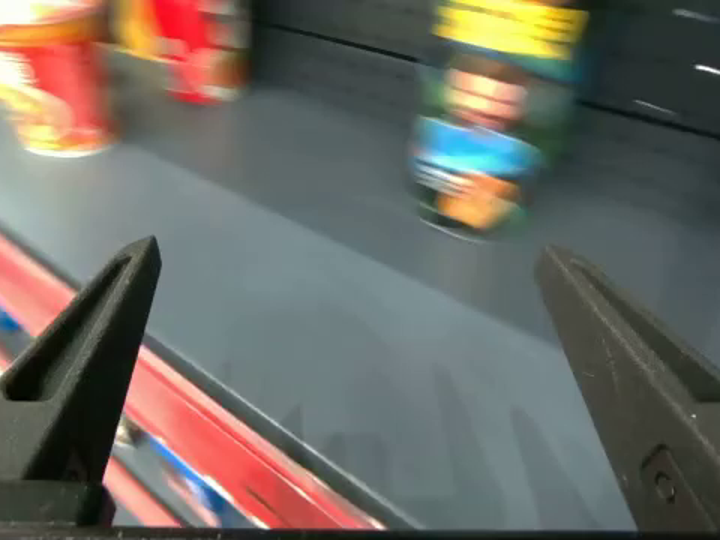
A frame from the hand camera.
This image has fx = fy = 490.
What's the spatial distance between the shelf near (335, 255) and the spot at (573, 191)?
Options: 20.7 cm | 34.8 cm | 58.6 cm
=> 20.7 cm
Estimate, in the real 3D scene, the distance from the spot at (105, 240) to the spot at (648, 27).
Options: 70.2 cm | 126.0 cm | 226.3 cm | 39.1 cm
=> 39.1 cm
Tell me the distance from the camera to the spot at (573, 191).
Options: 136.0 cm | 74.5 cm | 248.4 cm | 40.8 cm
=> 40.8 cm
